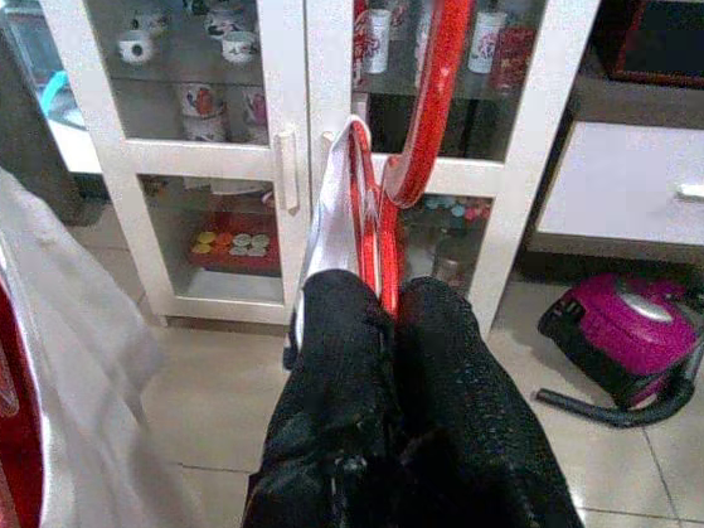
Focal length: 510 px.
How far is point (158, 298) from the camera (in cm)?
108.6
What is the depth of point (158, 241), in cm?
97.2
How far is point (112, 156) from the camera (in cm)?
85.0
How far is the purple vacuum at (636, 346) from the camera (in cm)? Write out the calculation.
Physical size ≈ 28.8 cm
Opposite edges: (619, 426), (651, 282)
Apparent size = √((651 − 619)² + (426 − 282)²) = 148 px
Distance = focal length × physical size / apparent size = 510 × 28.8 / 148 = 99.2 cm
